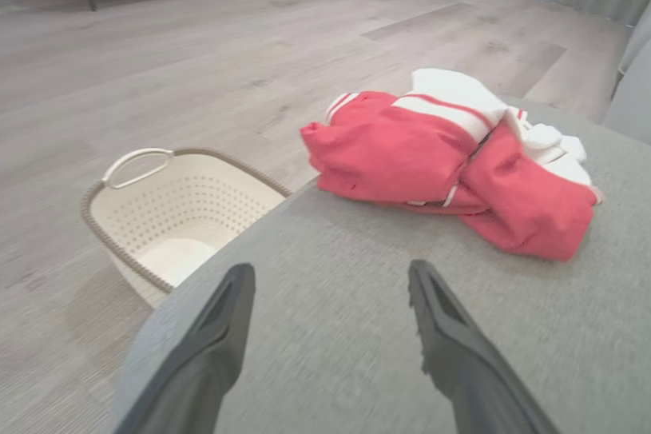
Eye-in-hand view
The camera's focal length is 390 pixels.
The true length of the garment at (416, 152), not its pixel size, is 195 mm.
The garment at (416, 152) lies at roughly 225 mm from the camera.
